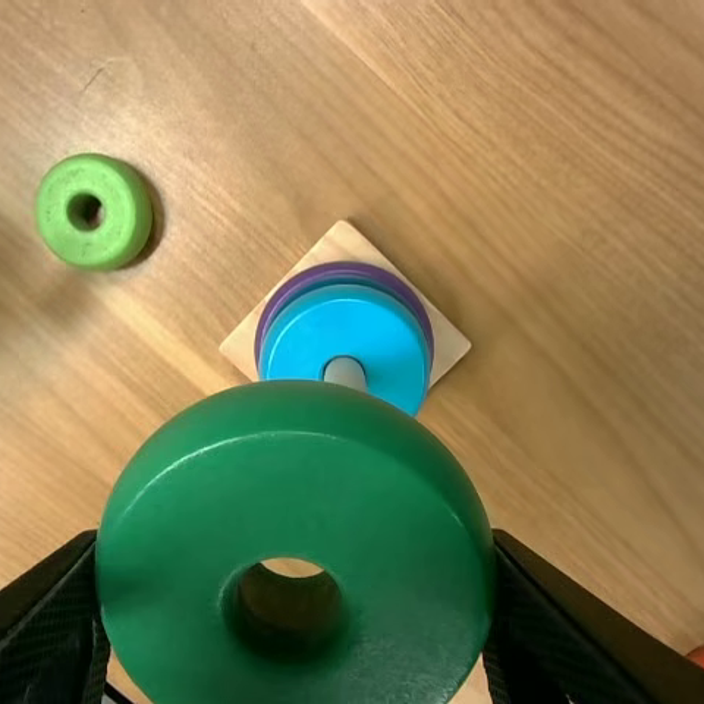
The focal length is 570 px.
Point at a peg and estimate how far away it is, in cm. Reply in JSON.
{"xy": [345, 371], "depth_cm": 19.5}
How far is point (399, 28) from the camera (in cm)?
25.1
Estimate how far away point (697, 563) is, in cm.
29.3
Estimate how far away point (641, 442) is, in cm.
28.2
